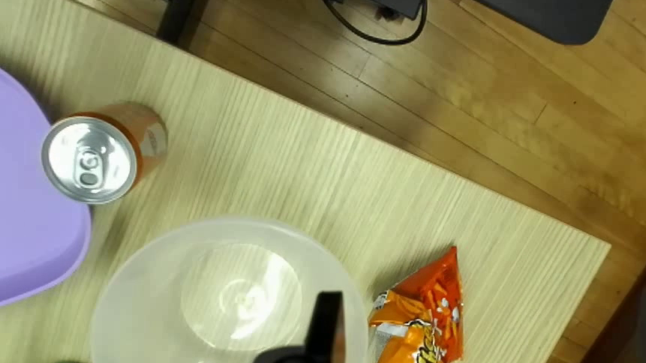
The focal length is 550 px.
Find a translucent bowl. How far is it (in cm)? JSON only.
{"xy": [205, 302], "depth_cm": 48.5}
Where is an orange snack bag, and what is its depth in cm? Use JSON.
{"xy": [416, 316], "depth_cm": 46.8}
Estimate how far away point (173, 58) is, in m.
0.419
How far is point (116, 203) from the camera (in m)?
0.444
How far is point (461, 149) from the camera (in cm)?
124.2
